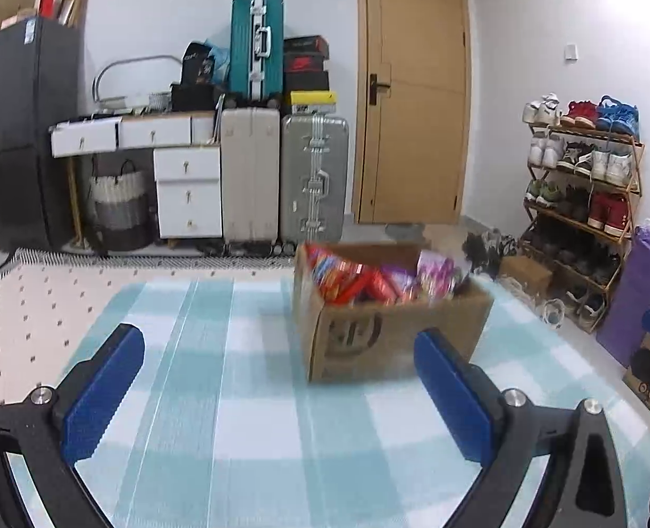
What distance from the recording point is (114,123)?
1.566 m

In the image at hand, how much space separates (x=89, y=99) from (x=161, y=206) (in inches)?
45.27

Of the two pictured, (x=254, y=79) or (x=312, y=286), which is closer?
(x=312, y=286)

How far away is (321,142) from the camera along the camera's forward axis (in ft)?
6.397

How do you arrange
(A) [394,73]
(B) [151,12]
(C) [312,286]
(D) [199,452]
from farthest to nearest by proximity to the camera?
(A) [394,73] → (B) [151,12] → (C) [312,286] → (D) [199,452]

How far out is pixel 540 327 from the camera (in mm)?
559

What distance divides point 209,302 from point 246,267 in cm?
144.0

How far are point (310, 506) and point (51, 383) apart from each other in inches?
49.29

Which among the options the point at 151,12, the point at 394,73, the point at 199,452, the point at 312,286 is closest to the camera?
the point at 199,452

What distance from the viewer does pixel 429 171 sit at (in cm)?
280.8

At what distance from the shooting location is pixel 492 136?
2.416m

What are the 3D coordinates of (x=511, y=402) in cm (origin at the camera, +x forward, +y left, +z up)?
(7.3, -5.3, -3.9)

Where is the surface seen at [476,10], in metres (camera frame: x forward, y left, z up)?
(2.107, -1.564, 2.305)

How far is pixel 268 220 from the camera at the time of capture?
2.146m

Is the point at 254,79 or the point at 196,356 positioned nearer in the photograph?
the point at 196,356

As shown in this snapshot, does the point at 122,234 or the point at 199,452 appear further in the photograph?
the point at 122,234

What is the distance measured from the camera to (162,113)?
168.3cm

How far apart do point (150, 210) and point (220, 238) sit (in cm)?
57.7

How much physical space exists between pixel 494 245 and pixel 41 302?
3.063 metres

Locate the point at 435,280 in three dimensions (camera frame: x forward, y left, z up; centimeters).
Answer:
(48.4, -17.3, -2.7)

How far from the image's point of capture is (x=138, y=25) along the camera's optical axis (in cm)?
164.4

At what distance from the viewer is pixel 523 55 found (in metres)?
1.787

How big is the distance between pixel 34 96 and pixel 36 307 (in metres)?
1.293
